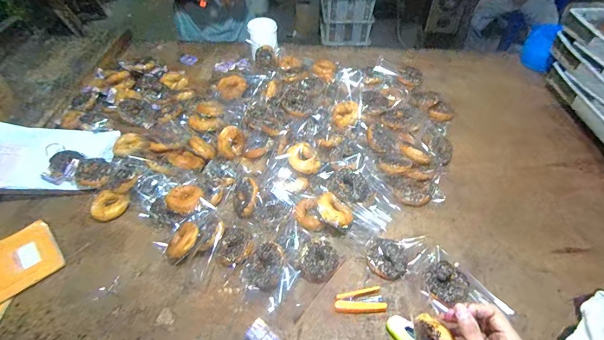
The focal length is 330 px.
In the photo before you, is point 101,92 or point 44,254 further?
point 101,92

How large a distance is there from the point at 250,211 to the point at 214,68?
2.392 feet

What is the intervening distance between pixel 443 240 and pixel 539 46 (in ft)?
3.068

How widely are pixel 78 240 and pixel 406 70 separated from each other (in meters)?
1.097

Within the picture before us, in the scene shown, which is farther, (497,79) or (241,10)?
(241,10)

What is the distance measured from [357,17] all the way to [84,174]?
6.747 feet

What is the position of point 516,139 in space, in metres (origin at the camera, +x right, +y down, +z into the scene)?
(0.642, -0.091, 0.984)

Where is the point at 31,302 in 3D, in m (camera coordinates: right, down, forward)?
(-0.573, 0.281, 0.699)

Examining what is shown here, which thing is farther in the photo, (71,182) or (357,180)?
(71,182)

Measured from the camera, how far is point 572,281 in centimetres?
68.9

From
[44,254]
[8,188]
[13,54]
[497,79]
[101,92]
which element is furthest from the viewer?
[13,54]

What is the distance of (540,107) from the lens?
3.648ft

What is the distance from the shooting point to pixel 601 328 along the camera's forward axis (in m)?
0.592

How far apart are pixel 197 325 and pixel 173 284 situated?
10.6 cm

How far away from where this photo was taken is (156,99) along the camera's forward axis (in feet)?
3.646

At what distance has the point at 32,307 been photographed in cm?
69.3

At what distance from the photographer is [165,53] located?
1408mm

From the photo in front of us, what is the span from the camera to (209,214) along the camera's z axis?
77.1cm

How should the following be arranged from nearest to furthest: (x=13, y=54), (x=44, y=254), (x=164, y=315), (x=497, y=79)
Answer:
(x=164, y=315) < (x=44, y=254) < (x=497, y=79) < (x=13, y=54)

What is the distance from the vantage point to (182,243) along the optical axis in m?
0.714

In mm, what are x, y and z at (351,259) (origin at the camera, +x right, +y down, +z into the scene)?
(108, 197, 729)

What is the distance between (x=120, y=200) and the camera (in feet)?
2.783

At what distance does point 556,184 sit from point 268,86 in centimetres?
86.1
